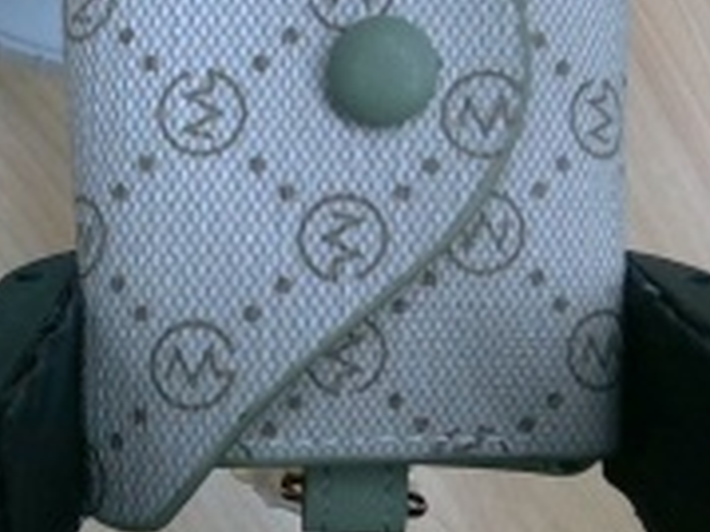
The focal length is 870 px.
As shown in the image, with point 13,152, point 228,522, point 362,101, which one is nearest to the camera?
point 362,101

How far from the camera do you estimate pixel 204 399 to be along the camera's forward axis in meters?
0.08

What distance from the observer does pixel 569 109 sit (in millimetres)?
83

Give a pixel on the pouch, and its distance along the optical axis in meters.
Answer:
[343, 136], 0.080 meters

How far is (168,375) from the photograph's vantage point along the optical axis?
0.08 m

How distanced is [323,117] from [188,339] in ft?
0.08

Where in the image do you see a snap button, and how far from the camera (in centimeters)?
(382,73), 7.8 centimeters

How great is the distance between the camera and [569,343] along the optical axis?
0.09 meters

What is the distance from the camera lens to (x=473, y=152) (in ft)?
0.27

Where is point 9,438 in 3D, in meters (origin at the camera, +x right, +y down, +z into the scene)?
(-0.027, 0.013, 0.065)

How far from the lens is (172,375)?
81mm

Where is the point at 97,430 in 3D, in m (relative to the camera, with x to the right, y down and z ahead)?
(-0.025, 0.016, 0.082)

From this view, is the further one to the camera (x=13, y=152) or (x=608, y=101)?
(x=13, y=152)

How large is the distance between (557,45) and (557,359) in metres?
0.03

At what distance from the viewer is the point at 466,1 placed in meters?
0.08

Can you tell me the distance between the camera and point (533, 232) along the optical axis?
84 millimetres

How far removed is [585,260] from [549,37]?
0.070ft

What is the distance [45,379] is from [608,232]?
5.5 centimetres

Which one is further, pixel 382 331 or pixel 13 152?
pixel 13 152
